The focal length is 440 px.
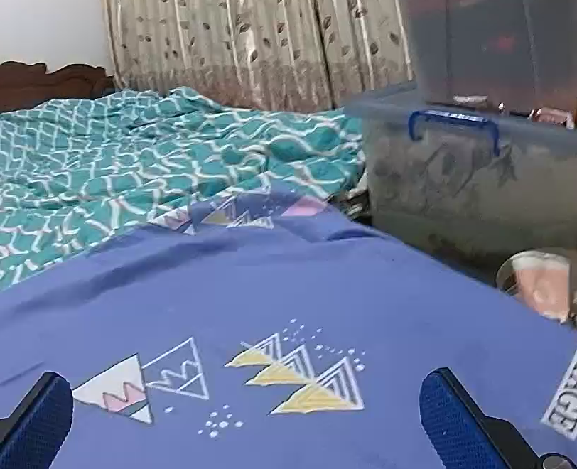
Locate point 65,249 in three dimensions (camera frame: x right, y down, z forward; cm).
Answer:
(-42.0, 2.5, 74.9)

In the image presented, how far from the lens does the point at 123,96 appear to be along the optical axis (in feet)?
6.886

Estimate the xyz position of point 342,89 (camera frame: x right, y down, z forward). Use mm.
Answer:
(202, -524, 1522)

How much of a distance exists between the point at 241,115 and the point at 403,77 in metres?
0.549

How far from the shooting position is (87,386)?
389 millimetres

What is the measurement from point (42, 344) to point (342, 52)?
1348 millimetres

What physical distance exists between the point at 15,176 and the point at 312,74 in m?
1.171

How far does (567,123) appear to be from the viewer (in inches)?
20.78

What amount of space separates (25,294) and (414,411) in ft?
1.782

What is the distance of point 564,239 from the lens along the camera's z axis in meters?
0.592

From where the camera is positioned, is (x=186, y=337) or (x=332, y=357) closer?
(x=332, y=357)

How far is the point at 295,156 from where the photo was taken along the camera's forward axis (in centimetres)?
104.7

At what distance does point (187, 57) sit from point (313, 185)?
1429 millimetres

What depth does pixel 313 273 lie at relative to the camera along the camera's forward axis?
1.821ft

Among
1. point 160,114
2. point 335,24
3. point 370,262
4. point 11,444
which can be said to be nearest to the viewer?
point 11,444

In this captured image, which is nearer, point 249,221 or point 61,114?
point 249,221

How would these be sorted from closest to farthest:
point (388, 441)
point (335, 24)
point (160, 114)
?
point (388, 441) → point (335, 24) → point (160, 114)

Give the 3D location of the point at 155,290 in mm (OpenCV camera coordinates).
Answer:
(-177, 74, 561)

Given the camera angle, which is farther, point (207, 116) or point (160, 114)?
point (160, 114)

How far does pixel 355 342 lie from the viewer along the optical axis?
426 millimetres

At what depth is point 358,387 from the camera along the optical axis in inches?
14.41

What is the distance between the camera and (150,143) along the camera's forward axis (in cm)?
149.4

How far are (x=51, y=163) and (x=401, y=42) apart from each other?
1361mm
